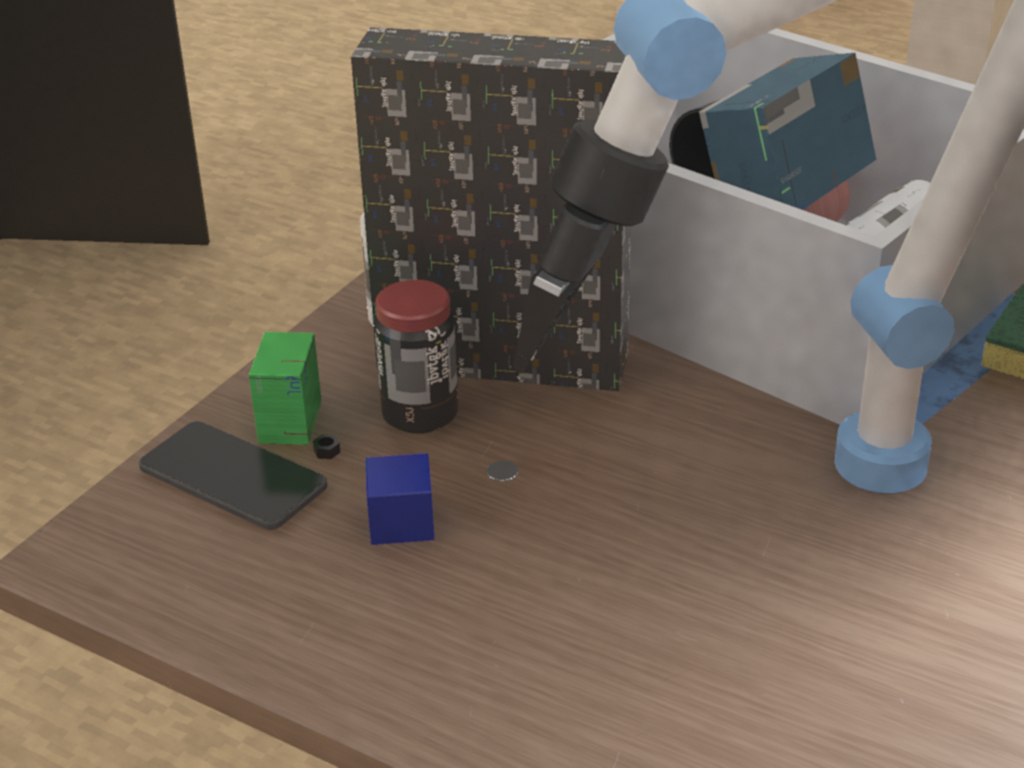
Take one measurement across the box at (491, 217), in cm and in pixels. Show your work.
Actual size ≈ 29.2 cm
Opposite edges: (491, 34), (491, 379)
Size in pixels = 379 - 34 = 345 px
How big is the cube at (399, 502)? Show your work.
Actual size ≈ 6.4 cm
Opposite edges: (396, 455), (402, 542)
Size in pixels = √((402 - 396)² + (542 - 455)²) = 87 px
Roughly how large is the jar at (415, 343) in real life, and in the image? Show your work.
Actual size ≈ 12.4 cm
Opposite edges: (411, 280), (422, 433)
Size in pixels = √((422 - 411)² + (433 - 280)²) = 153 px
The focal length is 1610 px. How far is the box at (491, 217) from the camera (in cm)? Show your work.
Distance = focal length × actual size / size in pixels = 1610 × 29.2 / 345 = 136.3 cm
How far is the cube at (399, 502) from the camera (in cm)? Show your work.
Distance = focal length × actual size / size in pixels = 1610 × 6.4 / 87 = 118.4 cm
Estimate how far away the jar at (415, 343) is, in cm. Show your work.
Distance = focal length × actual size / size in pixels = 1610 × 12.4 / 153 = 130.5 cm
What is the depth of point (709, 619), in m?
1.117
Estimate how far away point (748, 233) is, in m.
1.270
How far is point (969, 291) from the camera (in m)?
1.367
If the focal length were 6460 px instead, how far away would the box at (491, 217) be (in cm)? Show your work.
Distance = focal length × actual size / size in pixels = 6460 × 29.2 / 345 = 546.8 cm
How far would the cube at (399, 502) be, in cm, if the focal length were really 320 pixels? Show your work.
Distance = focal length × actual size / size in pixels = 320 × 6.4 / 87 = 23.5 cm
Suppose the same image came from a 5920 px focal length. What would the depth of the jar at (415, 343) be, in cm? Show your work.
Distance = focal length × actual size / size in pixels = 5920 × 12.4 / 153 = 479.8 cm
